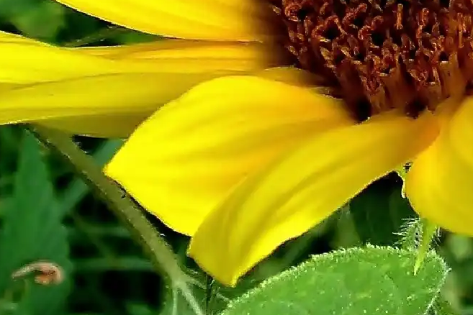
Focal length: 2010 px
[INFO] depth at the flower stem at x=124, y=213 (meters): 0.243
